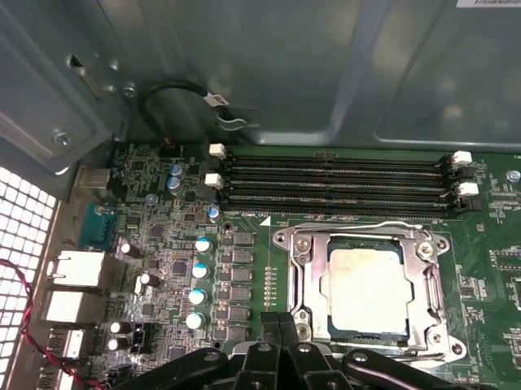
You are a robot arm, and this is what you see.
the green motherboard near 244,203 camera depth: 19.8 centimetres.
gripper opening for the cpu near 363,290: 4.6 centimetres.
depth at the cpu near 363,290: 17.3 centimetres.
